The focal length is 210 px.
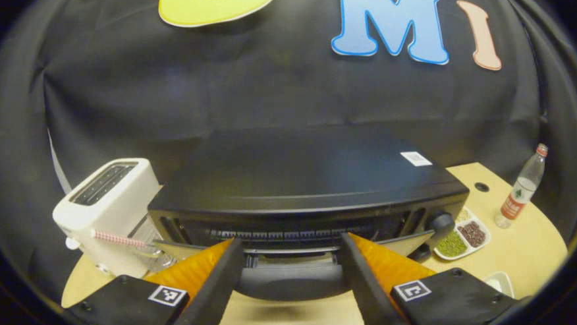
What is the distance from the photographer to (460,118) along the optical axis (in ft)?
1.59

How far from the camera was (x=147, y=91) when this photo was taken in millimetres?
417

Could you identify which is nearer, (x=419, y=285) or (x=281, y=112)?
(x=419, y=285)

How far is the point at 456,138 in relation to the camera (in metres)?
0.52

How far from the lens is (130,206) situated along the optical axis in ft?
0.88

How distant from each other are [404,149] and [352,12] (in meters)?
0.37

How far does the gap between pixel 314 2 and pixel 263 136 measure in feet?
1.20

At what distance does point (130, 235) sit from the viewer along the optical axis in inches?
9.63

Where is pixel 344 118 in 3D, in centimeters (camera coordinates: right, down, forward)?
(13.7, -11.8, 48.5)

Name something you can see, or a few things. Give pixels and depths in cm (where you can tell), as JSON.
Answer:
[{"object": "white toaster", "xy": [110, 213], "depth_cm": 21.8}, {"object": "door handle", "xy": [290, 285]}, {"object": "black electric oven", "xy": [298, 177], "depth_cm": 22.7}]

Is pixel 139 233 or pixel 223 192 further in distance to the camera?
pixel 139 233

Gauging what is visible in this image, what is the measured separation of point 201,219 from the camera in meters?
0.18

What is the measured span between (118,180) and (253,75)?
370 millimetres

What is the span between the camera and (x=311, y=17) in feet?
1.17

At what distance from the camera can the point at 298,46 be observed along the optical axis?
0.39 meters

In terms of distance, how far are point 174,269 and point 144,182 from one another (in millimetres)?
304

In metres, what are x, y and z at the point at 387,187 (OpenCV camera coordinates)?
(0.100, 0.030, 0.195)

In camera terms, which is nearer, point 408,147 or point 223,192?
point 223,192
